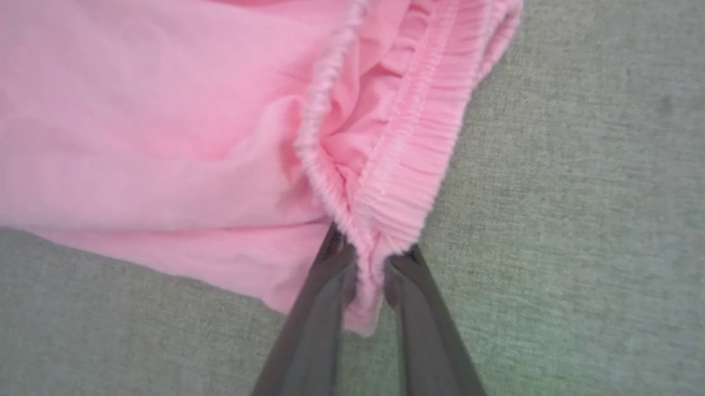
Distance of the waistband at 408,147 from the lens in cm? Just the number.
9.2

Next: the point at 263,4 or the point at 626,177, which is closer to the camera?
point at 626,177

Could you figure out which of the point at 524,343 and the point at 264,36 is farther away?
point at 264,36

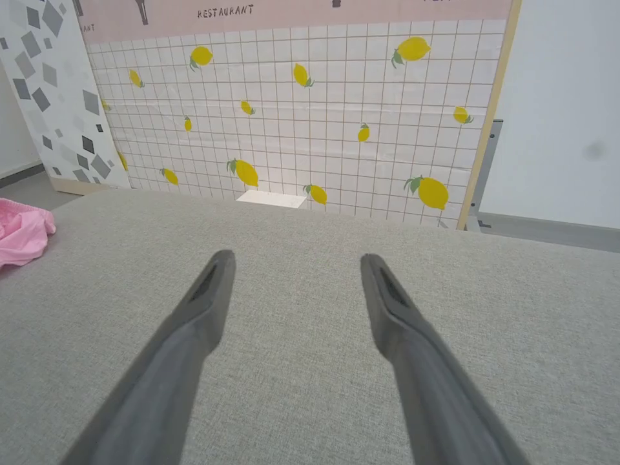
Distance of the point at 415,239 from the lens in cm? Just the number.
40.8

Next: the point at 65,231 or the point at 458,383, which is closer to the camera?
point at 458,383

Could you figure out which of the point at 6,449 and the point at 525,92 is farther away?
point at 525,92

